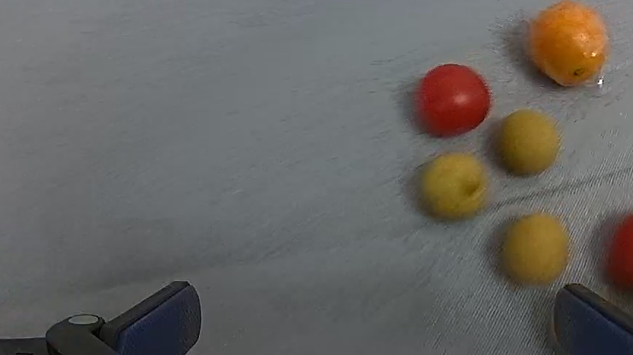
Q1. Which side should I shove the yellow-green fruit at [528, 138] from, right or left, so it slides out of the frame across the closer side edge?
A1. left

Q2. If the camera wanted to lean toward the yellow-green fruit at [528, 138], which way would it lean, right or left?
A2. right

